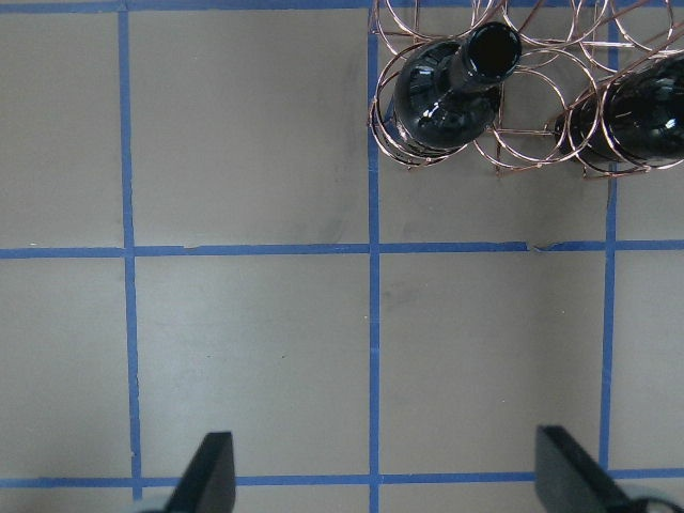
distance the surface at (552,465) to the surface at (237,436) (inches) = 16.8
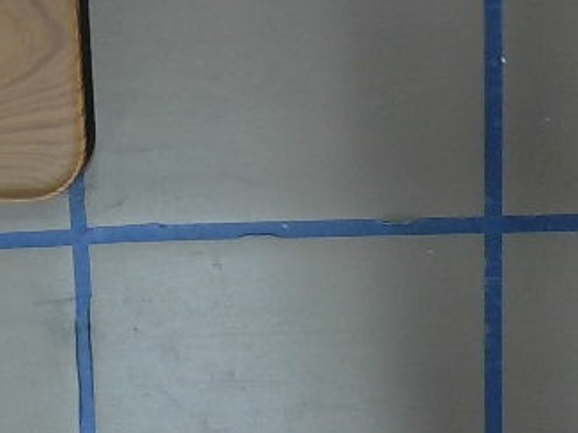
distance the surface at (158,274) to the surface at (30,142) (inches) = 4.3
